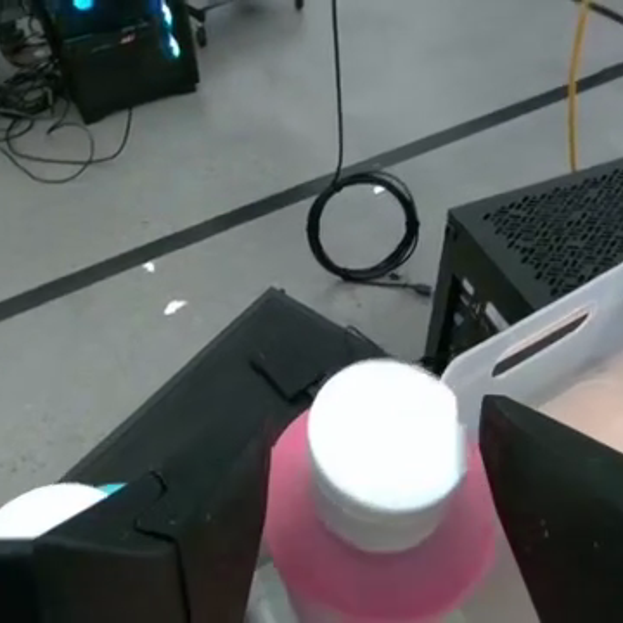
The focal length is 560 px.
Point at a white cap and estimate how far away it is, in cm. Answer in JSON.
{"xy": [386, 433], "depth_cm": 9.0}
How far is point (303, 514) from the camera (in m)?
0.107
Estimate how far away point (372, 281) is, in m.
1.497
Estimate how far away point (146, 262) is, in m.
1.576
